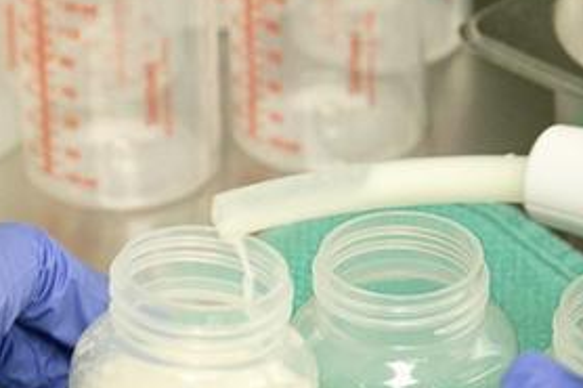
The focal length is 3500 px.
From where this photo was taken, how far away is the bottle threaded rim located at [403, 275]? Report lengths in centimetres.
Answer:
approx. 84.2 centimetres
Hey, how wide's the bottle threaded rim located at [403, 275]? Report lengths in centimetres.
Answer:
approx. 4.2 centimetres
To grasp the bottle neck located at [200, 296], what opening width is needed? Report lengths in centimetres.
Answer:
approx. 4.0 centimetres
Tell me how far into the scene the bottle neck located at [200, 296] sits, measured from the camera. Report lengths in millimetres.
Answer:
approx. 787 millimetres
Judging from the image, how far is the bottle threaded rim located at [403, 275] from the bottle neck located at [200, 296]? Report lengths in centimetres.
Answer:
approx. 7.2 centimetres
